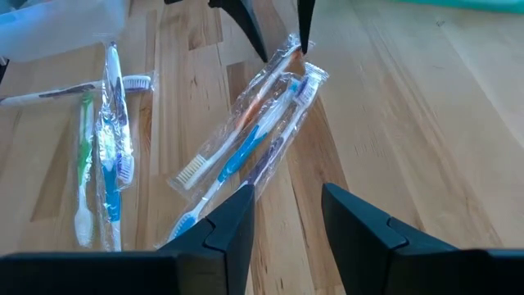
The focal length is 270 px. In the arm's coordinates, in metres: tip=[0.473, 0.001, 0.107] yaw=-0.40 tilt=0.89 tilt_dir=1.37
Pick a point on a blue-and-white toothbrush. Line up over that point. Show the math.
Blue-and-white toothbrush: at (268, 121)
Going straight down, the gripper lands at: (314, 238)
Gap right in the image ≈ -0.034 m
Gap up in the image ≈ 0.103 m
Image right, in the arm's axes = (cos(yaw), sin(yaw)) = (cos(-0.40), sin(-0.40)) = (0.921, -0.389)
Image up, in the arm's axes = (-sin(yaw), cos(yaw)) = (0.389, 0.921)
Move = gap right * image right + gap up * image up = -0.034 * (0.921, -0.389) + 0.103 * (0.389, 0.921) = (0.009, 0.108) m
Goal = tip + move = (0.473, 0.001) + (0.009, 0.108) = (0.482, 0.109) m
Distance to move = sqrt(0.009^2 + 0.108^2) = 0.108 m
Lined up already (within 0.02 m)? 0.108 >= 0.02, so no
